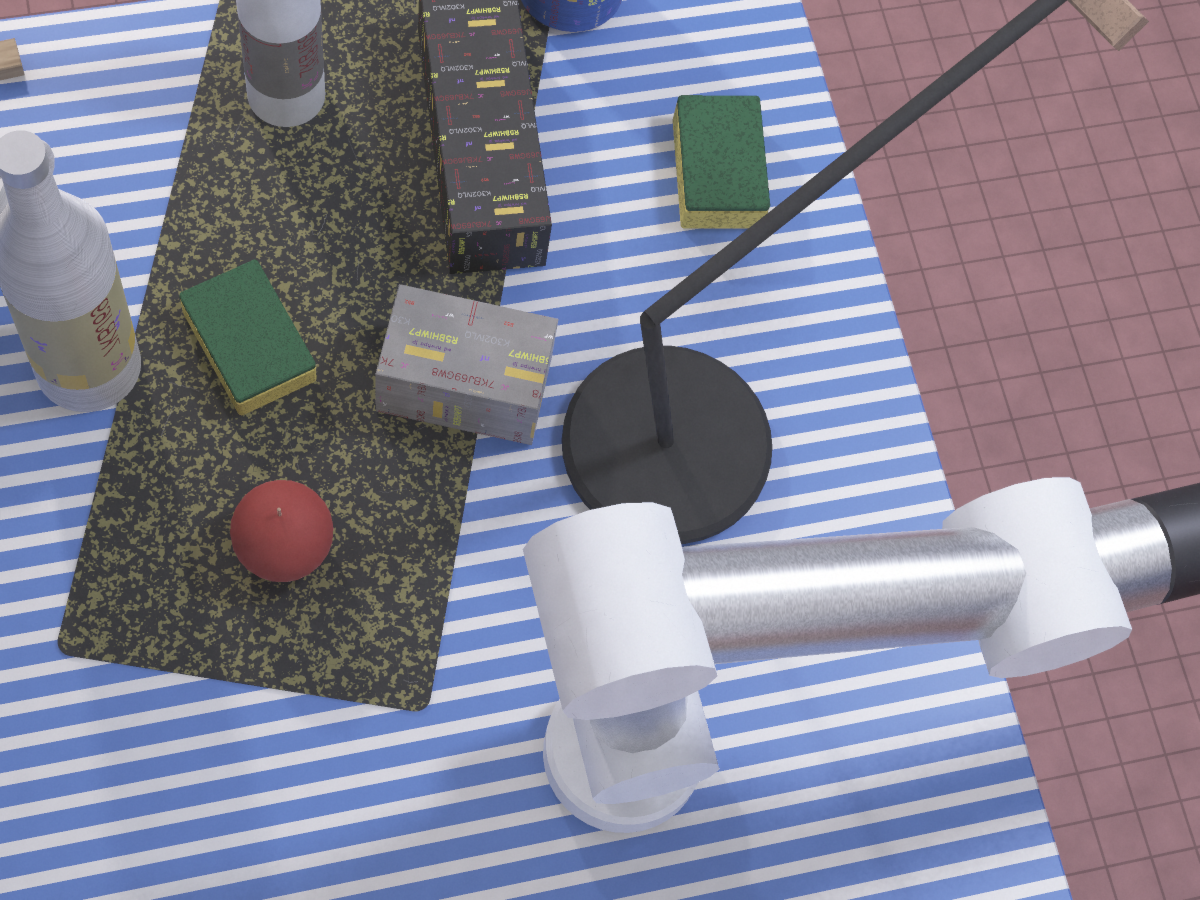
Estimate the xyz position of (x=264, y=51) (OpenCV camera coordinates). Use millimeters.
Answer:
(-243, -288, 1484)

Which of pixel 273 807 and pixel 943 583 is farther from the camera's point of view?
pixel 273 807

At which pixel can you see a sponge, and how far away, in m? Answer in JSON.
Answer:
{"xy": [720, 161], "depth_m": 1.565}

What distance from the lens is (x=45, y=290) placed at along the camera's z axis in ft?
4.261

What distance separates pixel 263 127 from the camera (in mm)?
1576

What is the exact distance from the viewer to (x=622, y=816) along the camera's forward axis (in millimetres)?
1367

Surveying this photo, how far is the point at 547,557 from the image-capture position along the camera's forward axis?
1.070 meters

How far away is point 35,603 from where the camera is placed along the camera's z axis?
1.419 meters

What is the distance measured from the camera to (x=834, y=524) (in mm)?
1499

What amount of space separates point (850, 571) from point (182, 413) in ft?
1.913

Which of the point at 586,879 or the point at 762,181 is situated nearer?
the point at 586,879

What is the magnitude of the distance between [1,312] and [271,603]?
0.988 feet

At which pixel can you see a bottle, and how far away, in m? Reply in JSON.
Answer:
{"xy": [63, 284], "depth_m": 1.299}

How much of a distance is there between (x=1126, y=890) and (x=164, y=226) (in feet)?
4.198

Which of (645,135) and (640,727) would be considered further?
(645,135)

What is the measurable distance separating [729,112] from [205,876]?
2.262 feet

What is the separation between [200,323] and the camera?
1.476 meters

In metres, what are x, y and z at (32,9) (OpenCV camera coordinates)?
(-0.686, -0.532, 2.477)

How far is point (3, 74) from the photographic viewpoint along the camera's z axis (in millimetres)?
1564
